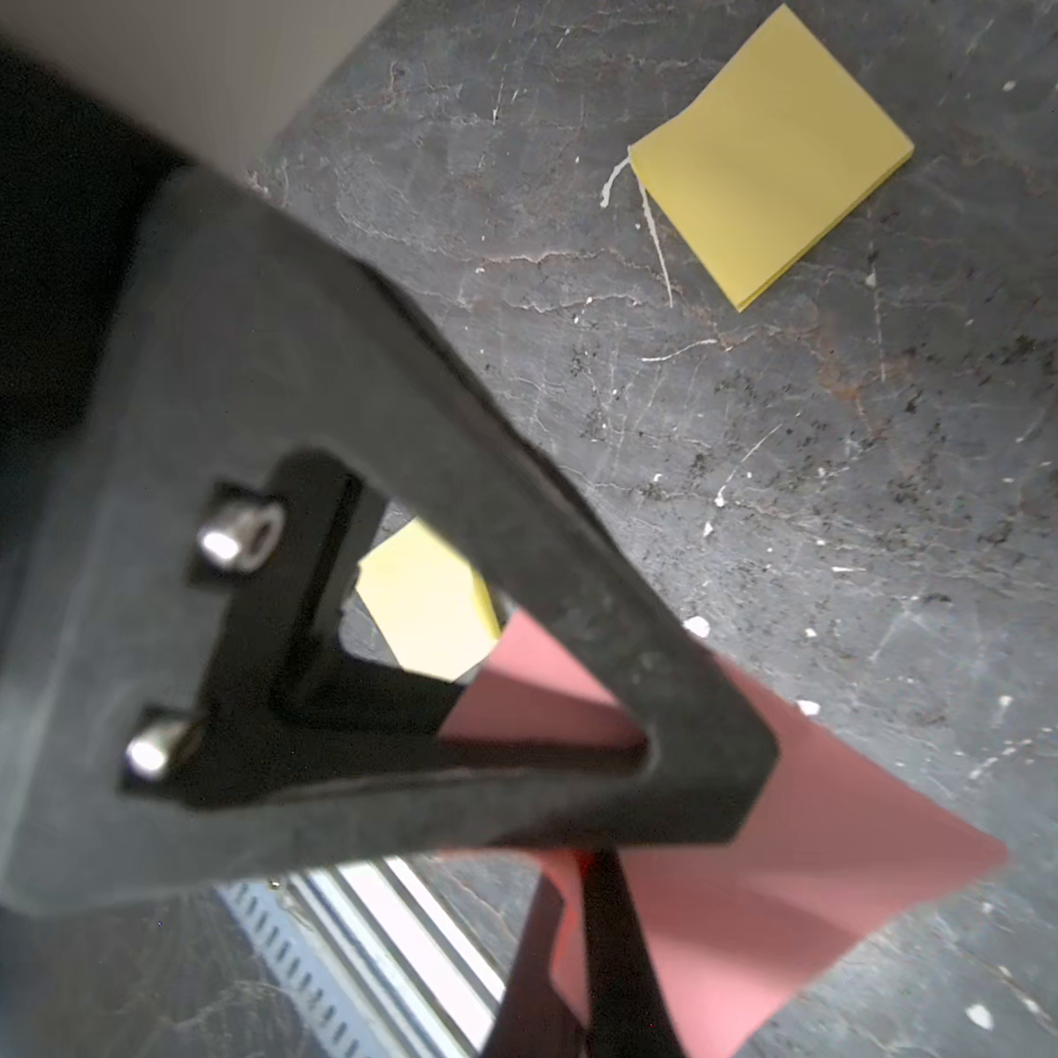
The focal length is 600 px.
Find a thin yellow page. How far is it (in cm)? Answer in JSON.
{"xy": [785, 141], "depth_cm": 23.1}
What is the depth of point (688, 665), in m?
0.07
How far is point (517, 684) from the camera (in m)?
0.07
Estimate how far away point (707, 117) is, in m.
0.24
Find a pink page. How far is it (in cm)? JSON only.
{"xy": [756, 911], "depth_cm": 8.2}
